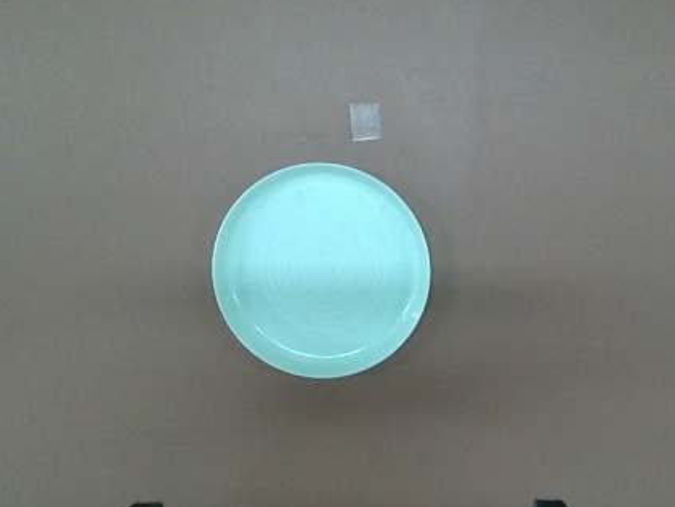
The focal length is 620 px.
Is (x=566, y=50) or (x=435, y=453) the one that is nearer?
(x=566, y=50)

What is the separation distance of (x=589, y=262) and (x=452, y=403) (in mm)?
174

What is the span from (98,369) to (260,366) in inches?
5.75

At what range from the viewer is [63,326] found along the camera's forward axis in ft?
1.867

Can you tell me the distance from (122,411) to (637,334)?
46.9 cm

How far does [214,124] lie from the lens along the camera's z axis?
536 millimetres

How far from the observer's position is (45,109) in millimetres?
545

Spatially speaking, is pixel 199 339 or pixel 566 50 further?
pixel 199 339

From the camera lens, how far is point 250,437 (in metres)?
0.569

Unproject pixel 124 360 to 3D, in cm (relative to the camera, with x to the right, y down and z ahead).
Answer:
(-19.0, 9.6, 56.9)

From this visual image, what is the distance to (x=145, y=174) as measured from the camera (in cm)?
54.6

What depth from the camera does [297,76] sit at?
0.526 metres

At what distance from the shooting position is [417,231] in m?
0.524

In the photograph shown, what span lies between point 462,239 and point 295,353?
0.177m

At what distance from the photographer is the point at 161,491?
0.581m

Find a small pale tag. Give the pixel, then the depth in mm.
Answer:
(367, 122), 526 mm

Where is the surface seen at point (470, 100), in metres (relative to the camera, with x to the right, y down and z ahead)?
(0.112, -0.128, 0.517)
